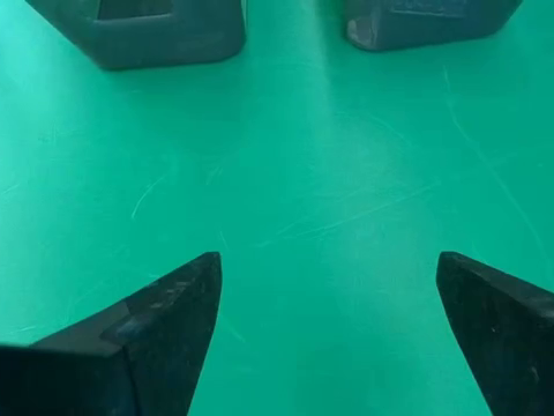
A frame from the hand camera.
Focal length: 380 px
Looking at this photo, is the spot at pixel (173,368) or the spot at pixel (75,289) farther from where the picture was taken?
The spot at pixel (75,289) is further.

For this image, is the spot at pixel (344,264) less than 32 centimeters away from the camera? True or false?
True.

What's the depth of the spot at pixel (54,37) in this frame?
Roughly 31.8 centimeters.

